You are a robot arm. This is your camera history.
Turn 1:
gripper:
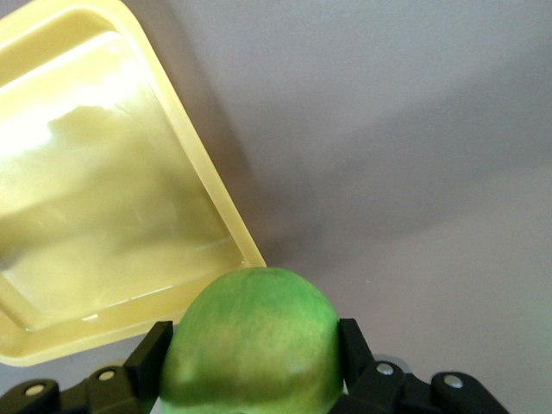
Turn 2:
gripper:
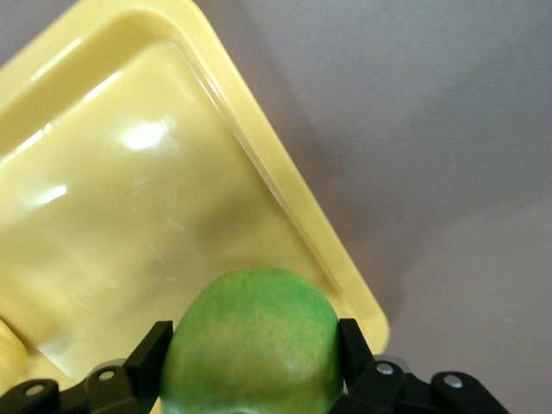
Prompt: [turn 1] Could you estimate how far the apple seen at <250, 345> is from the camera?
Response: 116 millimeters.

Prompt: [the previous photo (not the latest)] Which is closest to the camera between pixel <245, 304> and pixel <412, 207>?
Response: Pixel <245, 304>.

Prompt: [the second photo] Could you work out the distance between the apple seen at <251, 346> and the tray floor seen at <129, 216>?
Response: 144 millimeters.

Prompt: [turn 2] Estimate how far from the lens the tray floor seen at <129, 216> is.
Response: 220 millimeters.

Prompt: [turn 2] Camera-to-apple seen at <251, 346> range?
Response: 116 millimeters.

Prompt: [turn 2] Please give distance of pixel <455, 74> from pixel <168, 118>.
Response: 162 millimeters.

